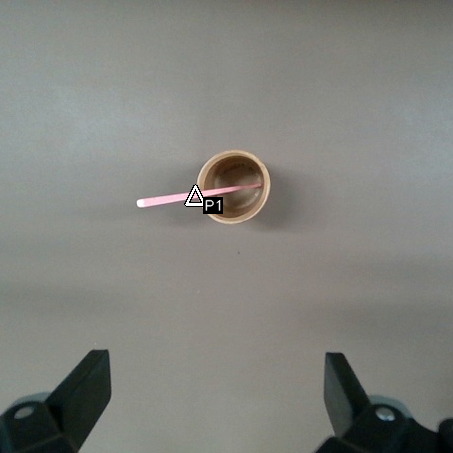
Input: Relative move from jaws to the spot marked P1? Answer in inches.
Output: 1.6 inches left / 2.6 inches up / 9.6 inches forward
